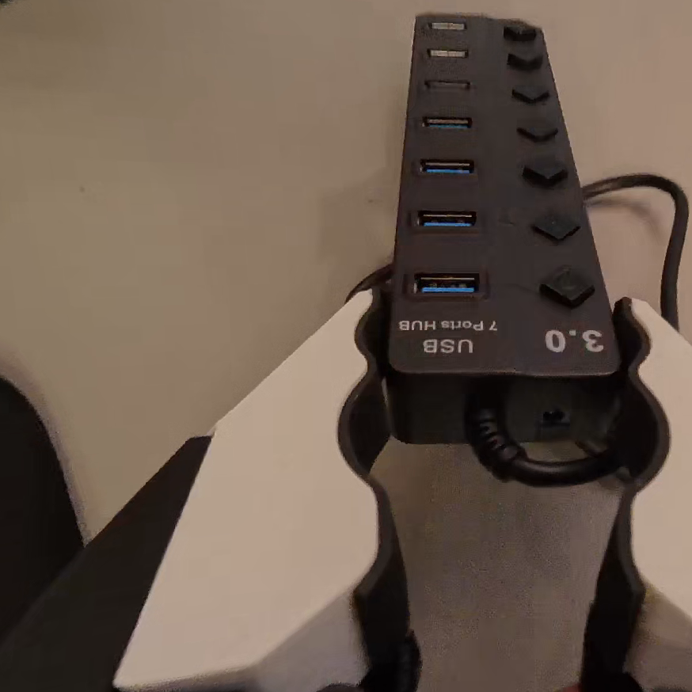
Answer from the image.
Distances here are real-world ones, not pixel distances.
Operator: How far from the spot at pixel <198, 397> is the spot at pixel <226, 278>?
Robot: about 44mm
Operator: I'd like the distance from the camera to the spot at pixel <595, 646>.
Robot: about 161mm
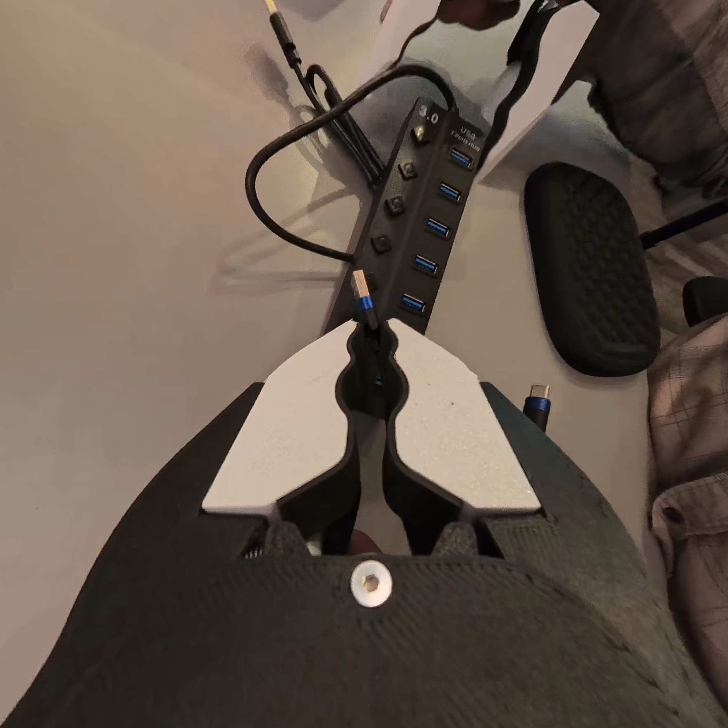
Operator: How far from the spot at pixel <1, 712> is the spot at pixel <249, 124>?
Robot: about 262mm
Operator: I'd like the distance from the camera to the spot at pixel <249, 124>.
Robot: about 186mm
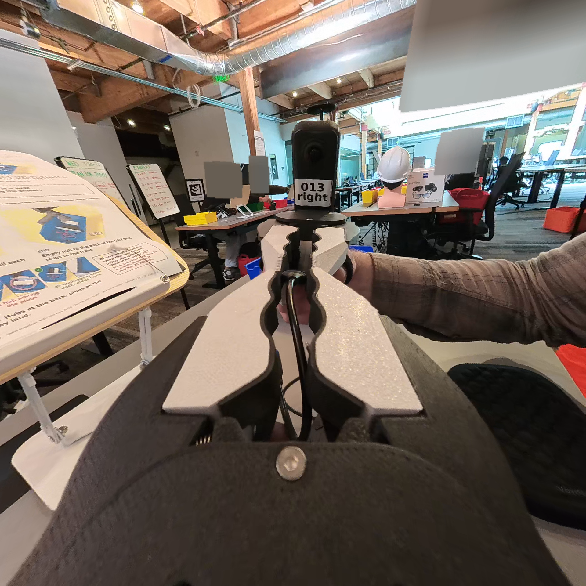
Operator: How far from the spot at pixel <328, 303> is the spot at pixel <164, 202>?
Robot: about 1844mm
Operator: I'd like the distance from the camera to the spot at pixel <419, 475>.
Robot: about 47mm
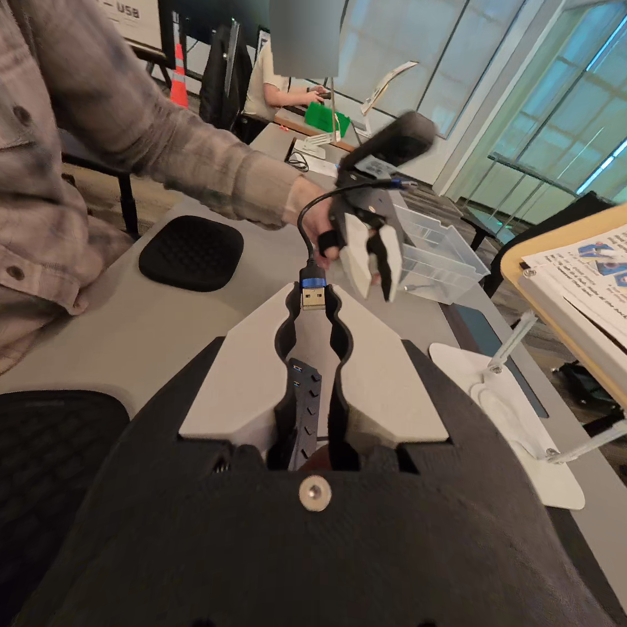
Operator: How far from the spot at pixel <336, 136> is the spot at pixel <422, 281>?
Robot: about 1086mm
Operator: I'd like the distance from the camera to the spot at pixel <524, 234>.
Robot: about 1408mm
